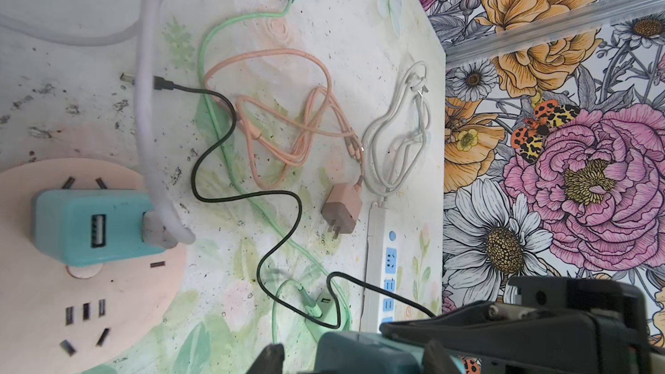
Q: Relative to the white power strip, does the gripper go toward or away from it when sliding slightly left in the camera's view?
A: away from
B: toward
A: A
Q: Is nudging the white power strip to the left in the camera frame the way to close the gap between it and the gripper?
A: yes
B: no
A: A
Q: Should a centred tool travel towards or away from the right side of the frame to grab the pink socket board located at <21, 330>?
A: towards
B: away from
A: B
